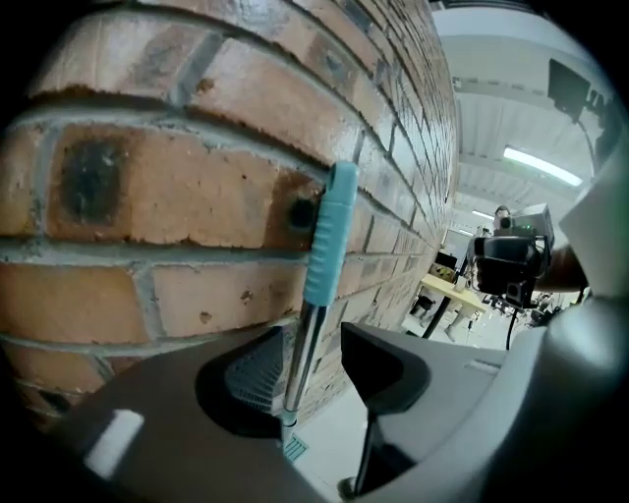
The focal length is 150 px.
### Which one's nearer, pixel (333, 213) or pixel (309, 252)?
pixel (333, 213)

### Given pixel (342, 305) and pixel (312, 283), return the one closer to the camera.
pixel (312, 283)

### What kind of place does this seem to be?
An indoor workspace or lab

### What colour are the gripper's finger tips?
The gripper's finger tips are black.

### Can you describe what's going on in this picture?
A gripper with two fingers is close to a brick wall, with a slim tool that has a teal handle and a metal shaft upright between its fingers. To the right, a bright room opens up with a ceiling light, a table and some dark equipment. The view is strongly curved, as if through a fisheye lens.

### How far is the metal shaft at pixel (303, 344) to pixel (315, 241)? Round it.
8 centimetres

### When you look at this picture and think about how far things are from the camera, which would you say is nearer, the metal shaft at pixel (303, 344) or pixel (320, 371)?
the metal shaft at pixel (303, 344)

